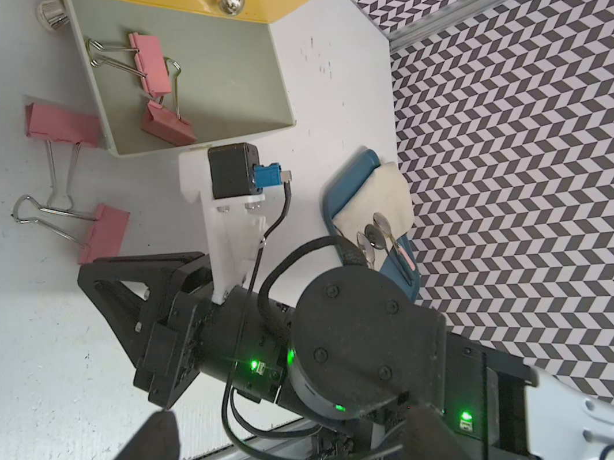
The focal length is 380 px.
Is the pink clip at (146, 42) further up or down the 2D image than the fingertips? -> Up.
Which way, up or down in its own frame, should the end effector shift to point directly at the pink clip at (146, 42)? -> Up.
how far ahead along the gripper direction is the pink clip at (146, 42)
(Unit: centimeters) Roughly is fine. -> 33 centimeters.
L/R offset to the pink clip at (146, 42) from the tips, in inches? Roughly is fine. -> Left 5 inches.
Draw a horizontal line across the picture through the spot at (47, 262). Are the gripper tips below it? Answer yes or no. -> Yes.
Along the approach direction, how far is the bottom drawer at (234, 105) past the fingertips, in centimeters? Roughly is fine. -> 36 centimeters.
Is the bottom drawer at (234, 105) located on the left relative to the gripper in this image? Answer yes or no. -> Yes.
